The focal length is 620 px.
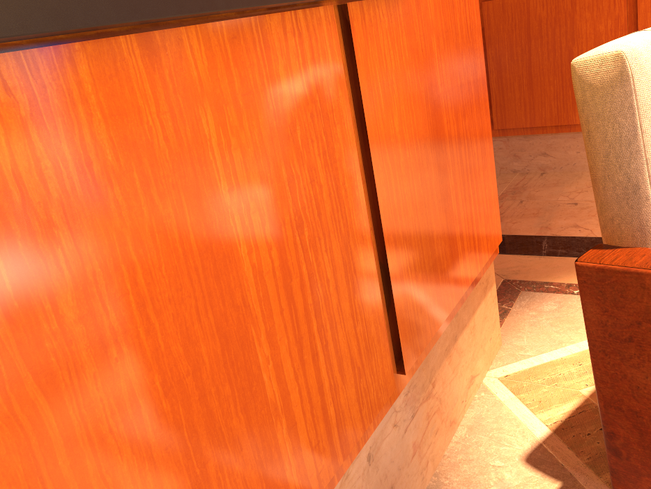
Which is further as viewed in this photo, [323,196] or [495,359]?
[495,359]

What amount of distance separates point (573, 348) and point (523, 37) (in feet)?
7.07

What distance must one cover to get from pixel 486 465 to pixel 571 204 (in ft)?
6.40

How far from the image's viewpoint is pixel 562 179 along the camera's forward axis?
355 centimetres

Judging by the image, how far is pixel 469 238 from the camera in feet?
5.36

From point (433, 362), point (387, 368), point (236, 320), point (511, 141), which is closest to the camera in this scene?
point (236, 320)

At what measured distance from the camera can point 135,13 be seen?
579mm

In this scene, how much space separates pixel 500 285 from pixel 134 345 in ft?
6.46

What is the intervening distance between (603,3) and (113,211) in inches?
130

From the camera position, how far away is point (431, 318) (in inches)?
56.1

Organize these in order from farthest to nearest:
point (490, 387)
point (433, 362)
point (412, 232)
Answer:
1. point (490, 387)
2. point (433, 362)
3. point (412, 232)

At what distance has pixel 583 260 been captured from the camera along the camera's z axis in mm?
1208

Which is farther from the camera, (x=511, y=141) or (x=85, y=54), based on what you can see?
(x=511, y=141)

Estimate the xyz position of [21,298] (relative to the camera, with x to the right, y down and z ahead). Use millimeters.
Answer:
(-280, 50, 572)

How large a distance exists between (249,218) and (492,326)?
130cm

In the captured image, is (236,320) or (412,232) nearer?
(236,320)

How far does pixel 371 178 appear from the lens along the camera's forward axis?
1.23 meters

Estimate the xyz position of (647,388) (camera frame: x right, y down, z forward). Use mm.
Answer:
(614, 274, 1197)

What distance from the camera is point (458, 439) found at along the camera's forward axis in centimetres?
166

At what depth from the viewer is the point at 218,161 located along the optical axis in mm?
792

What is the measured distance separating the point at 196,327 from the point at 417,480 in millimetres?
914

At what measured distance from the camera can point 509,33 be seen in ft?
11.4

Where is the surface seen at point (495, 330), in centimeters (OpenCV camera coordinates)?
(54, 27, 198)
